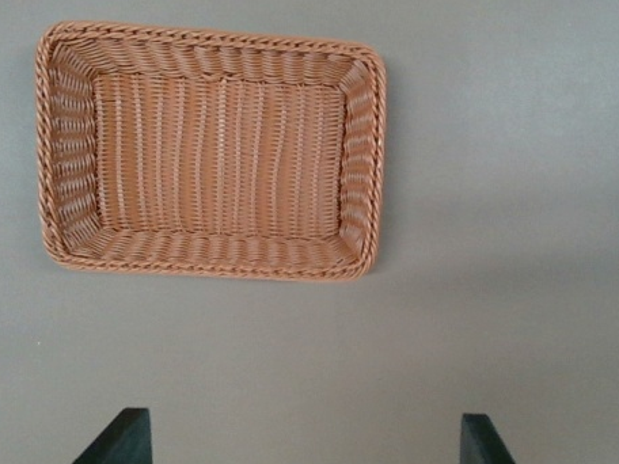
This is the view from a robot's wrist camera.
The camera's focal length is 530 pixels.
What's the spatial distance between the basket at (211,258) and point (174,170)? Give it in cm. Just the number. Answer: 11.0
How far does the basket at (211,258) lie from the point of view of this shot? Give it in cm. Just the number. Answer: 57.7
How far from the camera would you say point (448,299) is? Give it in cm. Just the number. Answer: 62.6
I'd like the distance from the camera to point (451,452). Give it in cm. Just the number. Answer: 65.2
